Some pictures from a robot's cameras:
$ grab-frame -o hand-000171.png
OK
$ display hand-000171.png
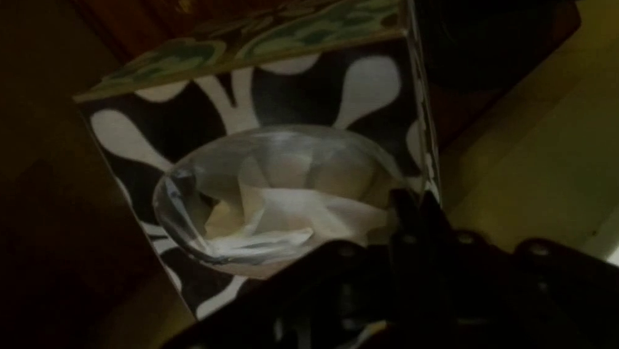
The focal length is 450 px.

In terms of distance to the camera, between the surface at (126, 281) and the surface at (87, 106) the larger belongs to the surface at (126, 281).
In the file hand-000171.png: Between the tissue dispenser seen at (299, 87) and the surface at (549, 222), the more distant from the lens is the surface at (549, 222).
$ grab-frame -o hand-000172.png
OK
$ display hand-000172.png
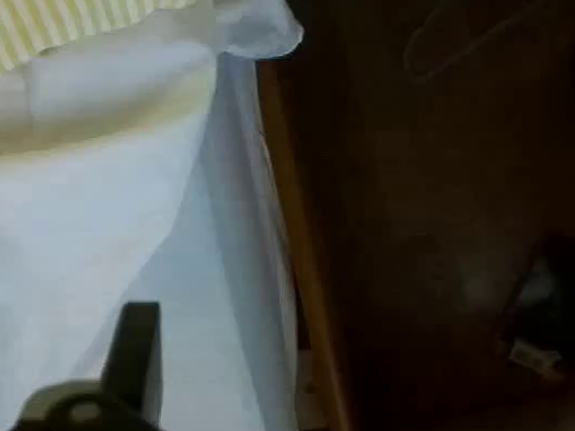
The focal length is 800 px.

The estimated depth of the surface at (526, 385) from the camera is 118.1 cm.
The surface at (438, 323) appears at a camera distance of 119.7 cm.
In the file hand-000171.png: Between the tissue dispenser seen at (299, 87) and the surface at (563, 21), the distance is 38.4 cm.
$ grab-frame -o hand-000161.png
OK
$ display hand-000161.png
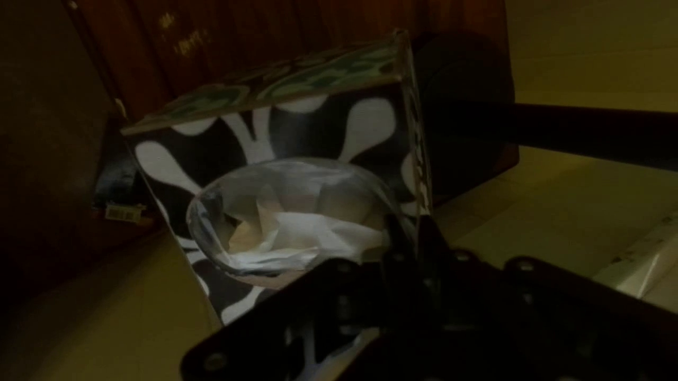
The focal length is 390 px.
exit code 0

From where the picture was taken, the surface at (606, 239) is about 33.8 cm away.
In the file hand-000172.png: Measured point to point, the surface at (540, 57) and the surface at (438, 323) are 40.3 cm apart.
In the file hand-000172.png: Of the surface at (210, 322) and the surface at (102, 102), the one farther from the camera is the surface at (210, 322).
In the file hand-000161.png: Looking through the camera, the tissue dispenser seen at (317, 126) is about 14.5 cm away.
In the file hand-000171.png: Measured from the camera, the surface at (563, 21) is 41.5 cm away.
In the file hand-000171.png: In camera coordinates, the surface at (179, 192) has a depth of 17.0 cm.
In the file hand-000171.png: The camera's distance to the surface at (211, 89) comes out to 15.0 cm.
